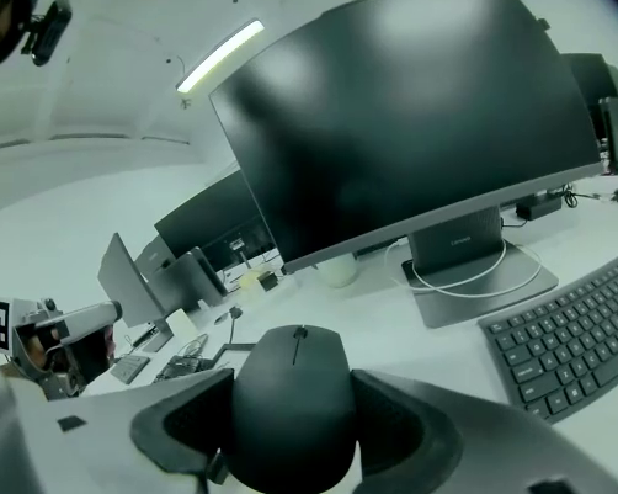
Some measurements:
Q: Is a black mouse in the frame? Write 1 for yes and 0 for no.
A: 1
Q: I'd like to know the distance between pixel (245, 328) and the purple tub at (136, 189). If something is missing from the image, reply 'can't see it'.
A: can't see it
